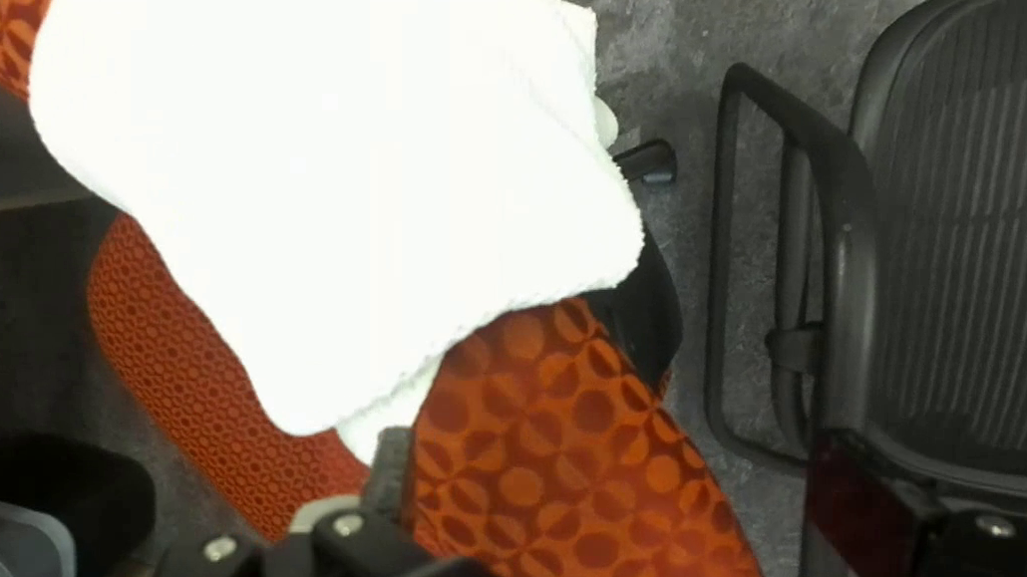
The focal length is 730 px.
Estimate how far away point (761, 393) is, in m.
1.142
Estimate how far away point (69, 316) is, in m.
1.448
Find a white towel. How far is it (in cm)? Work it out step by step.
Location: (343, 148)
Endpoints: (146, 229), (641, 229)
Apparent span = 641 − 146 = 495 px
Real span ≈ 15.0 cm
Depth = focal length × real span ÷ apparent span = 730 × 15.0 ÷ 495 = 22.1 cm
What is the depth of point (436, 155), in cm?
21.5
